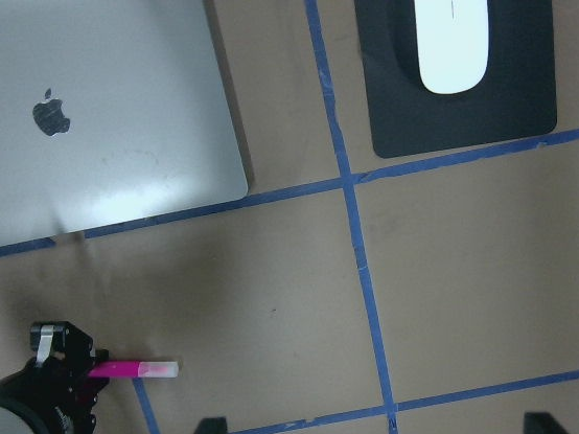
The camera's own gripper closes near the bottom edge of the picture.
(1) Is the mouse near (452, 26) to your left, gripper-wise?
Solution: No
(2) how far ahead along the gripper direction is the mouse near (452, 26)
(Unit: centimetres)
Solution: 25.2 cm
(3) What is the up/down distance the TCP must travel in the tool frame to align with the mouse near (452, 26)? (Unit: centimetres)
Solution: Up: 21.8 cm
